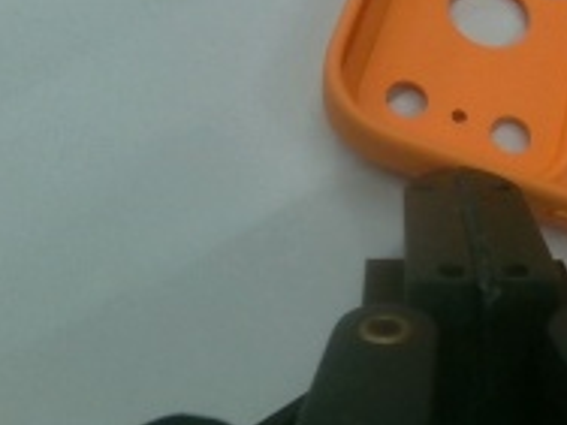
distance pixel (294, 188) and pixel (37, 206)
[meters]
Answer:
Estimated: 0.043 m.
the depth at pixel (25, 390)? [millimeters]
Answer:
The depth is 108 mm.
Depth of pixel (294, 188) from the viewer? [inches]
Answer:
Its depth is about 4.6 in.
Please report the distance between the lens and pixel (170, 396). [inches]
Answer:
Pixel (170, 396) sits about 4.2 in away.
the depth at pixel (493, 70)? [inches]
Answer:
Approximately 4.8 in.
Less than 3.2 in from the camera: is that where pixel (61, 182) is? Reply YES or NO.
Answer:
NO
